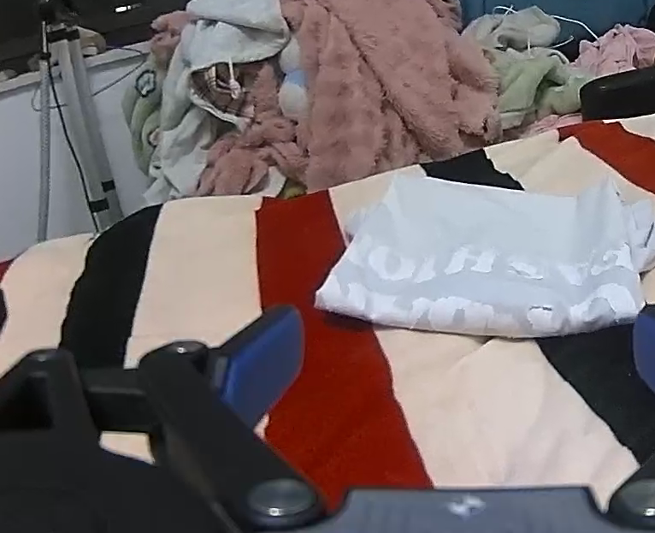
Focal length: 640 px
pixel <522, 364> z distance from camera (centimeters) ... 42.9
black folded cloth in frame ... False.
the folded white T-shirt at <493, 267> depth from viewpoint (centimeters) ... 50.0
estimated depth of pixel <622, 462> (centimeters) ... 31.9
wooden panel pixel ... No wooden panel in view.
